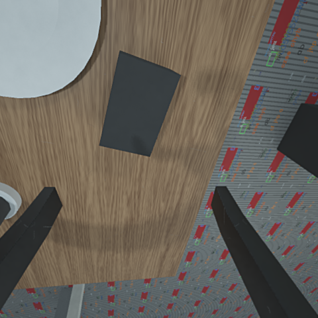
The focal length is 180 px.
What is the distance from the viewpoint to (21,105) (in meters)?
0.283

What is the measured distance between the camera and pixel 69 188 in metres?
0.382

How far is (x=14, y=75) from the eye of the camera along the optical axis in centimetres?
25.1

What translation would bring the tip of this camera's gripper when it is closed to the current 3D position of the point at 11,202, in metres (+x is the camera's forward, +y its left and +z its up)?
(0.231, 0.276, -0.062)

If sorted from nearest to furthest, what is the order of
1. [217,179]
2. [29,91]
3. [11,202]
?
1. [29,91]
2. [11,202]
3. [217,179]

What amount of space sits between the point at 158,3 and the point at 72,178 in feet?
1.078

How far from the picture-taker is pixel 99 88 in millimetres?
290

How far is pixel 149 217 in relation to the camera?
0.470m

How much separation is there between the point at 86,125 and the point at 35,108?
8.0cm

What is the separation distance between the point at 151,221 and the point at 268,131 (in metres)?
1.114

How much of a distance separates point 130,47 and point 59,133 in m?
0.185

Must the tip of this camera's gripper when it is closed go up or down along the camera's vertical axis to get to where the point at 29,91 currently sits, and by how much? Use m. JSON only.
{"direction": "up", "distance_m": 0.123}

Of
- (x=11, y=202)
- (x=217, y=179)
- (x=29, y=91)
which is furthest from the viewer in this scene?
(x=217, y=179)

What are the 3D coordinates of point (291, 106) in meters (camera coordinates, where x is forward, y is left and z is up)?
(1.170, -0.809, 0.322)

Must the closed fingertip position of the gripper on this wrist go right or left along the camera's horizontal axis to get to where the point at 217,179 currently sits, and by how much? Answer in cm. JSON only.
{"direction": "right", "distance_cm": 44.4}

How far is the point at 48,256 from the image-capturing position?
1.607 ft

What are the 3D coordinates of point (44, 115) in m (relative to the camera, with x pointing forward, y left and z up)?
(0.297, 0.189, 0.071)

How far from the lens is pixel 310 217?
1873 mm

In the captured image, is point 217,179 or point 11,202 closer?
point 11,202

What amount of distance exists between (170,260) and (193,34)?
60.2 centimetres

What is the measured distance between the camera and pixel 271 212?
5.697 feet

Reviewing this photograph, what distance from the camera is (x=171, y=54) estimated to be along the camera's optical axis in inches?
11.11

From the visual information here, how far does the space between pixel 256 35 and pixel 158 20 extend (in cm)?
15.3

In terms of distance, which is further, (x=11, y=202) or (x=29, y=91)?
(x=11, y=202)

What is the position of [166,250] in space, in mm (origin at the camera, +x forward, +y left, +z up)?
(561, -20, -277)
